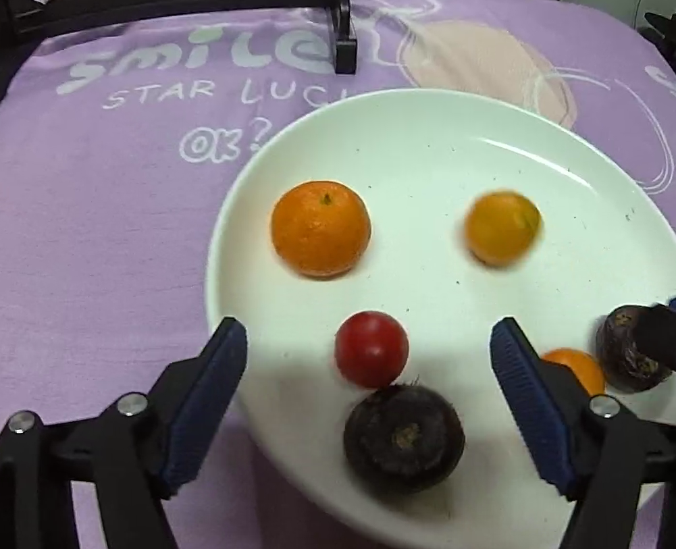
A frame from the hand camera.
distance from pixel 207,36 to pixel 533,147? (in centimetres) 27.9 cm
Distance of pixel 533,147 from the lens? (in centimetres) 23.6 cm
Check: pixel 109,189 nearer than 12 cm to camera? no
